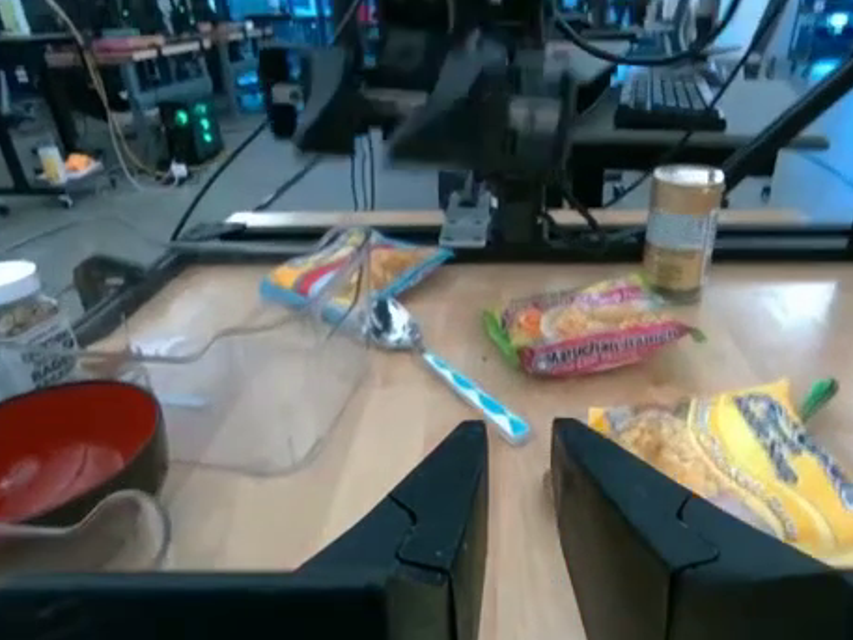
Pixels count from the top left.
Would the white-lidded seasoning jar seen at [15, 325] survive a crop that discards the right half of the image?
Answer: yes
If the Maruchan ramen noodle packet seen at [585, 329] and the white-lidded seasoning jar seen at [15, 325] exchange spots in this image, where does the white-lidded seasoning jar seen at [15, 325] sit relative to the Maruchan ramen noodle packet seen at [585, 329], left or right?
Answer: right
After mirroring the image top-to-bottom, on which side of the gripper, right or left, would the Maruchan ramen noodle packet seen at [585, 329] sit?
Answer: right
